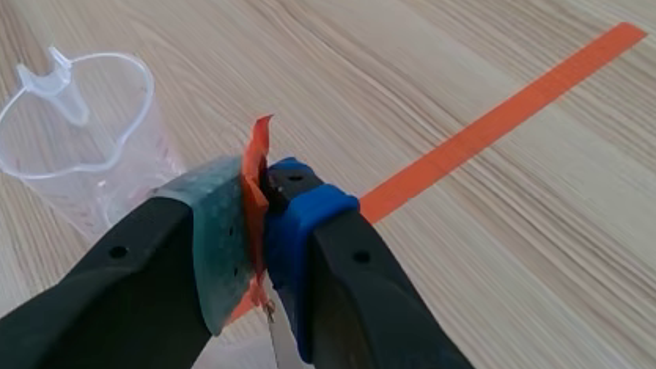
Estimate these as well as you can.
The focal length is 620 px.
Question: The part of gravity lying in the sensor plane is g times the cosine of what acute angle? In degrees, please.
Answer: 52 deg.

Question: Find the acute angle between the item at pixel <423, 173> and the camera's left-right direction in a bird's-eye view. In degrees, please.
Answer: 33 deg.

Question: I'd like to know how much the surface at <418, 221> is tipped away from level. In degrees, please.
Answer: 0 deg.

